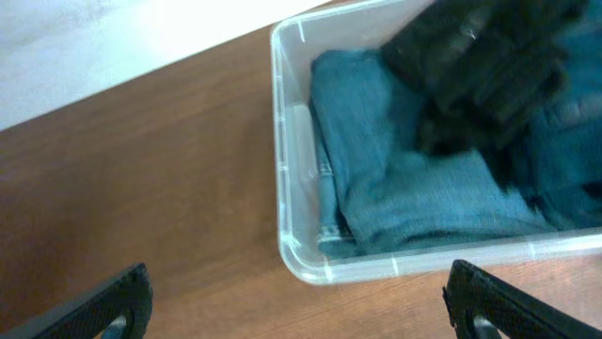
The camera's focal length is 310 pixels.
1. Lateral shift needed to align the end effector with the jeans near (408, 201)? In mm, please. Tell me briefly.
Should be 83 mm right.
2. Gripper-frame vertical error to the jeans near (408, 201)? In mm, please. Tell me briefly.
You'd move 54 mm down.
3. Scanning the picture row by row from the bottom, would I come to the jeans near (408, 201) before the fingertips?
No.
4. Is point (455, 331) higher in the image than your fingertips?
No.
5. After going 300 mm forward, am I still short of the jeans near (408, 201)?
no
